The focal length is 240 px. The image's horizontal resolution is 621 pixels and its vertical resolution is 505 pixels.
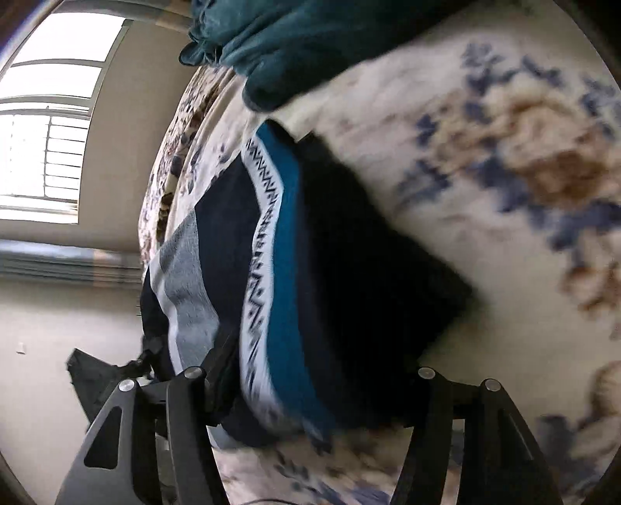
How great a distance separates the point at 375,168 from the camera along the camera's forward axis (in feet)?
0.485

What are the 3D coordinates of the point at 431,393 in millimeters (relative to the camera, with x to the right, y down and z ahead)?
(38, 43, 62)

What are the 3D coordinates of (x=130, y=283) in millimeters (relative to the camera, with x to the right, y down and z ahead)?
(-1205, 136, 1229)

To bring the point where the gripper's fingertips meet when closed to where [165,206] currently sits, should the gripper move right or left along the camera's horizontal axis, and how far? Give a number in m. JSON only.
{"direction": "left", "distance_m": 0.403}

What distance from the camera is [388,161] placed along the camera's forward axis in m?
0.142

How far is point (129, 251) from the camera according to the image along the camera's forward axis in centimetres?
123.0

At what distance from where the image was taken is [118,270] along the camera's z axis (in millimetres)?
1209

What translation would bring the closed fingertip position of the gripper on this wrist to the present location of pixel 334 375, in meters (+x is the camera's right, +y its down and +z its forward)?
(0.006, 0.002, -0.054)

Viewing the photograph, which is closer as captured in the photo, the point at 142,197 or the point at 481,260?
the point at 481,260

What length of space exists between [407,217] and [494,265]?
0.193 feet

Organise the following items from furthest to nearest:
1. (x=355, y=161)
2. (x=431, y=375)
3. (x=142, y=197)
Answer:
(x=142, y=197) > (x=355, y=161) > (x=431, y=375)

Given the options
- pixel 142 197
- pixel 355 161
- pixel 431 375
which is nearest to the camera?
pixel 431 375

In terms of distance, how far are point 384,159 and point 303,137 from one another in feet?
0.297

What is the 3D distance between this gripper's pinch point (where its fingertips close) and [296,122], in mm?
193

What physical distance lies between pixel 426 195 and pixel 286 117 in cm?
17.6

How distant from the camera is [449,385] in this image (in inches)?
2.50

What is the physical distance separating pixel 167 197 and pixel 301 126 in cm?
51.7

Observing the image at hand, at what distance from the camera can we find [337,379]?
0.246 feet

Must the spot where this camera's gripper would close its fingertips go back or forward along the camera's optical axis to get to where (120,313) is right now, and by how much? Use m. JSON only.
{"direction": "forward", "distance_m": 1.233}

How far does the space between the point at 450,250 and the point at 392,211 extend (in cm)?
4.3

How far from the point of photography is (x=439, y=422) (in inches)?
1.94

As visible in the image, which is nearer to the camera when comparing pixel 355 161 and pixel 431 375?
pixel 431 375

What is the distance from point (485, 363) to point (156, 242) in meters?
0.712

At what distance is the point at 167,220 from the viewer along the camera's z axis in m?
0.551

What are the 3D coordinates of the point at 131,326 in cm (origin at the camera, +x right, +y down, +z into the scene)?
(-138.3, 48.4, 137.9)

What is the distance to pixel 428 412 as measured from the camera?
0.054 m

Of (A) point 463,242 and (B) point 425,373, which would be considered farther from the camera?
(A) point 463,242
